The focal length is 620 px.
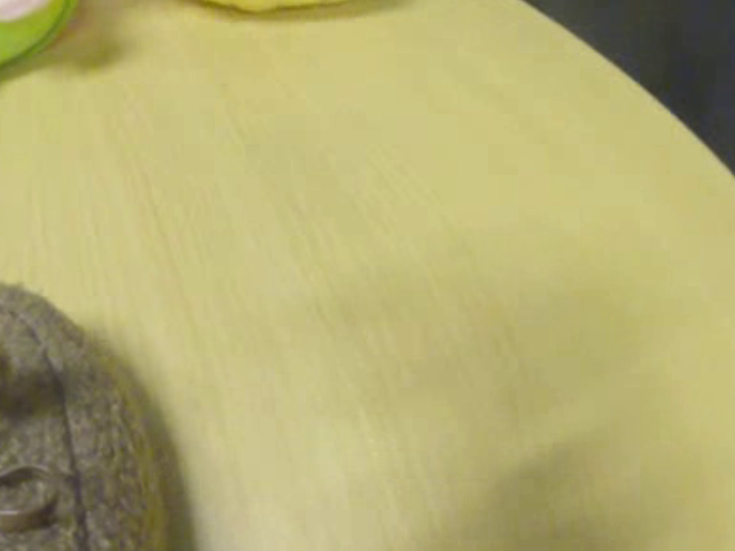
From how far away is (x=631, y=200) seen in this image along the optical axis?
0.301 meters

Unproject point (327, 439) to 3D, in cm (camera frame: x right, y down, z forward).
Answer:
(-1.2, 6.2, 20.2)

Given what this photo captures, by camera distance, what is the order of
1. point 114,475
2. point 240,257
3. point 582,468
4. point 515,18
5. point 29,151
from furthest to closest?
point 515,18 > point 29,151 > point 240,257 > point 582,468 > point 114,475

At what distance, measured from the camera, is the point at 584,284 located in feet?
0.853

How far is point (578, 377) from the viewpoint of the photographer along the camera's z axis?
229 millimetres

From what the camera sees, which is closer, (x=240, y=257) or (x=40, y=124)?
(x=240, y=257)

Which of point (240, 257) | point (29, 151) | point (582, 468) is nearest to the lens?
point (582, 468)

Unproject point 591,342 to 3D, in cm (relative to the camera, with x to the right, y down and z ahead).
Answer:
(9.2, 2.5, 24.0)

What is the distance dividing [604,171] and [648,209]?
0.032 meters

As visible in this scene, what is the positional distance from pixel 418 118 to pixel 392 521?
0.230m

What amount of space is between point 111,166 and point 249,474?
193 millimetres

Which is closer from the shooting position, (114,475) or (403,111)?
(114,475)

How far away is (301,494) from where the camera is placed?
0.188m

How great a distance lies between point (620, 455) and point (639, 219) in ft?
0.456

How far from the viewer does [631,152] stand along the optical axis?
328 mm

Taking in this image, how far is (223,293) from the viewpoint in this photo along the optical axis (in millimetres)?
242

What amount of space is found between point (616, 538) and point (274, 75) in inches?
12.19

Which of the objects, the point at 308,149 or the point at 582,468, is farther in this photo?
the point at 308,149

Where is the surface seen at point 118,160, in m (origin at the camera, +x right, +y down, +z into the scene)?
(-0.120, -0.070, 0.294)

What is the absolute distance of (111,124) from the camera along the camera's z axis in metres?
0.314

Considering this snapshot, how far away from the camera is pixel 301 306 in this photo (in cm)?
24.0

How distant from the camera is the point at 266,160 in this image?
0.970 ft

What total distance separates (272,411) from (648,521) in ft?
0.480
